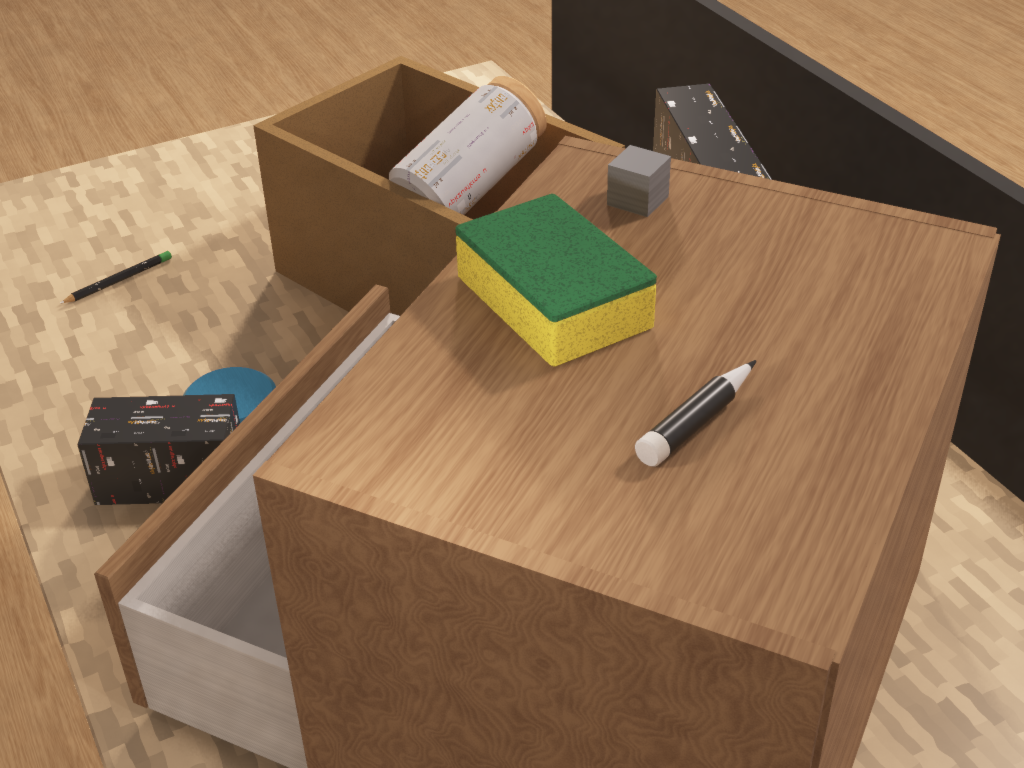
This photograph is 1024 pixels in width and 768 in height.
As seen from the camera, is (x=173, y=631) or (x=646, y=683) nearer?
(x=646, y=683)

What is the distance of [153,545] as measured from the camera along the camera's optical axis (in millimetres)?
922

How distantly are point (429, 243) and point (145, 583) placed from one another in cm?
43.3

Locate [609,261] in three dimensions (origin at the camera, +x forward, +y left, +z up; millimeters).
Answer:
(797, -57, 72)

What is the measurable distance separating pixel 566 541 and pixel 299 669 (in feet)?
0.733

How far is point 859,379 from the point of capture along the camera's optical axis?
767mm

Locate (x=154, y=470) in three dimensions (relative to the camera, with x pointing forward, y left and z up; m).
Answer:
(1.129, 0.297, -0.072)

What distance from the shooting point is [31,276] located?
4.681 feet

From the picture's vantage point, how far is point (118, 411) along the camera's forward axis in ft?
3.744

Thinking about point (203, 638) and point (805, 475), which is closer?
point (805, 475)

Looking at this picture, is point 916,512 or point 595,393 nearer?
point 595,393

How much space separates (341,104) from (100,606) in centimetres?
57.5

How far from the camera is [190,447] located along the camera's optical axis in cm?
111.4

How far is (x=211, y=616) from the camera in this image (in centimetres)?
100.1

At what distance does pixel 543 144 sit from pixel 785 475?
69.4 centimetres

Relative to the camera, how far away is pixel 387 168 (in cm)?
147.2

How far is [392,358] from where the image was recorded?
0.791m
